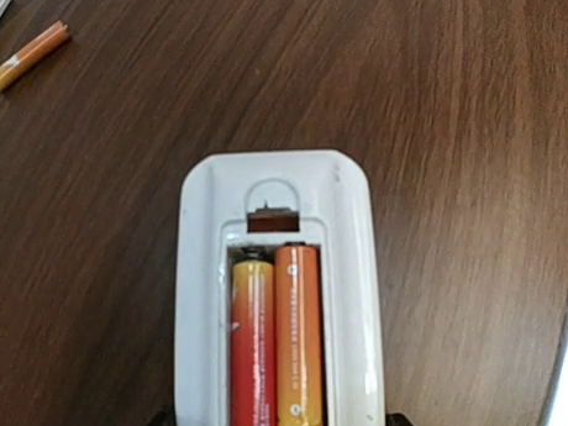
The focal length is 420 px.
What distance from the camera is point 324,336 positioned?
86 millimetres

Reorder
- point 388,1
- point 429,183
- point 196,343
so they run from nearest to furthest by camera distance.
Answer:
point 196,343 < point 429,183 < point 388,1

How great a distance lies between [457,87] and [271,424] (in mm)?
123

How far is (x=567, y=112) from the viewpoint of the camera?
127mm

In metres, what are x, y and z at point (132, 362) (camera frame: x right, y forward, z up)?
(-0.044, 0.110, -0.043)

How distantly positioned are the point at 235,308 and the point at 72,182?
0.09m

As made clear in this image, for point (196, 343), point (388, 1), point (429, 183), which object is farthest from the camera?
point (388, 1)

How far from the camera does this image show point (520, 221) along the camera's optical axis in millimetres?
114

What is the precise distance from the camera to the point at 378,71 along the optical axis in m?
0.14

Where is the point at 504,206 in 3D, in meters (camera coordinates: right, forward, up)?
(0.068, 0.117, 0.002)

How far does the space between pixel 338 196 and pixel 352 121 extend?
45 mm

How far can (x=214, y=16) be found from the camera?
0.16m

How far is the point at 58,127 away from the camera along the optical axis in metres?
0.15

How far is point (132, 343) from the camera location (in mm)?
112

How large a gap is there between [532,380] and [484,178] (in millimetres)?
63

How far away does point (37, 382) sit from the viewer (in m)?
0.11

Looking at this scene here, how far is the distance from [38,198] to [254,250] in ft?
0.31

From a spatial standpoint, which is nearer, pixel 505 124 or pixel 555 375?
pixel 555 375

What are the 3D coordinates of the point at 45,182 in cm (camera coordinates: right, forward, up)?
(-8.9, 13.7, 1.2)

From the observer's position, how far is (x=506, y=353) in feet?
0.33

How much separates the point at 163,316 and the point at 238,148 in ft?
0.19

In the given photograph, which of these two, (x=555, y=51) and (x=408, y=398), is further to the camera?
(x=555, y=51)

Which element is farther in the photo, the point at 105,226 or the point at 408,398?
the point at 105,226
